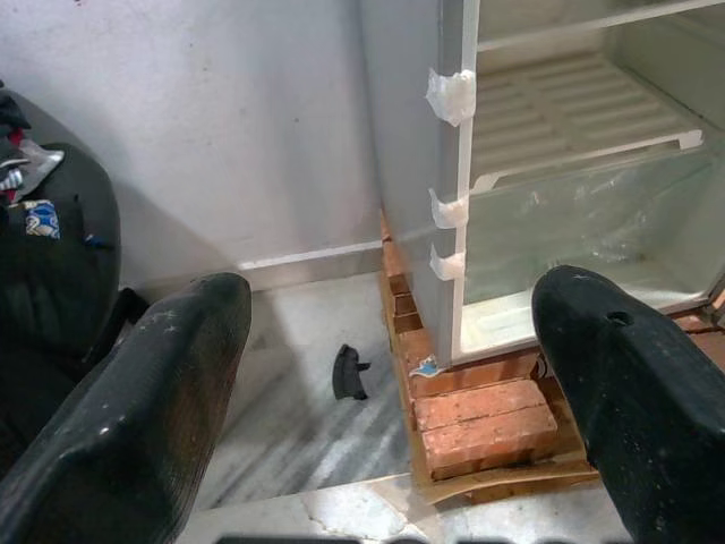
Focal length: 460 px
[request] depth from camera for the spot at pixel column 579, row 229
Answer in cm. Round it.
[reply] 66
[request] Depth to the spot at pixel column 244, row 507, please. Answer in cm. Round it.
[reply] 79
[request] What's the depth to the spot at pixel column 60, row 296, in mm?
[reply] 518
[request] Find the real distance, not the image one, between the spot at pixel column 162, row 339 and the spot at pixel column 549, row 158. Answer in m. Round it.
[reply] 0.57
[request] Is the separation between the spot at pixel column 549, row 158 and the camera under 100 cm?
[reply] yes
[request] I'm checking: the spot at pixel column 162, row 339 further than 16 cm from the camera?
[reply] no
